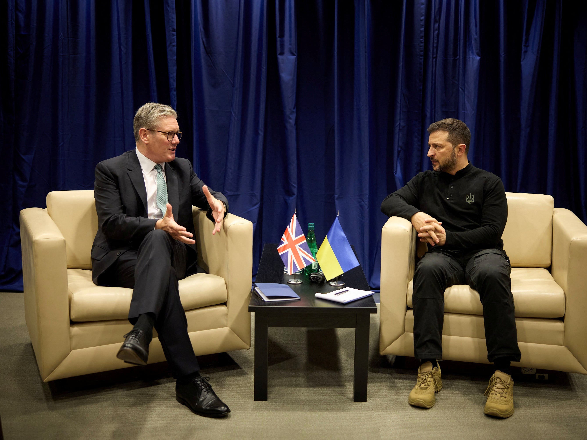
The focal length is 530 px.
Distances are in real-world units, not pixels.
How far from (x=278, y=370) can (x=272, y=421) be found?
451mm

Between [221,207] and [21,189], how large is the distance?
1933 mm

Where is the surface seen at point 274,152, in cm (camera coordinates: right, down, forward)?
(-14, -48, 376)

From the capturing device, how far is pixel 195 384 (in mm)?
2130

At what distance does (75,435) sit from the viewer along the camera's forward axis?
193 centimetres

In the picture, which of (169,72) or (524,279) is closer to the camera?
(524,279)

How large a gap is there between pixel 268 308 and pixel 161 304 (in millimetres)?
428

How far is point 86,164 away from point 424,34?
248cm

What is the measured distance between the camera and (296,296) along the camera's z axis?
7.22 feet

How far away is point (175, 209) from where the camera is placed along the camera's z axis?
2589 mm

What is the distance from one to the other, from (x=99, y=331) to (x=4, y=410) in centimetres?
46

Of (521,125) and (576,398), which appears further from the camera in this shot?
(521,125)

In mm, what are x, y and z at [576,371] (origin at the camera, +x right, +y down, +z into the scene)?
(1221, 656, 2266)

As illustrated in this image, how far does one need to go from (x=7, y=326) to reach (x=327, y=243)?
194 centimetres

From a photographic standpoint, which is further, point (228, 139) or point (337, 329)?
point (228, 139)

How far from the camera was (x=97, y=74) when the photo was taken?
141 inches

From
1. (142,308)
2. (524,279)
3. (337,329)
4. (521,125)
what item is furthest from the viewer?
(521,125)

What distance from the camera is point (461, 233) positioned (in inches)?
98.6

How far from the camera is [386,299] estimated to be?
2.38 meters

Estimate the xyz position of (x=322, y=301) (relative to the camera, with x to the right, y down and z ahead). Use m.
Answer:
(0.12, 0.34, 2.18)

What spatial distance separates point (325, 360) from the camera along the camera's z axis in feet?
8.53

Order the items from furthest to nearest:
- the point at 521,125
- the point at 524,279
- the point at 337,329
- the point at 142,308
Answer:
the point at 521,125 → the point at 337,329 → the point at 524,279 → the point at 142,308

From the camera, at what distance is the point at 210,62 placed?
3569 millimetres
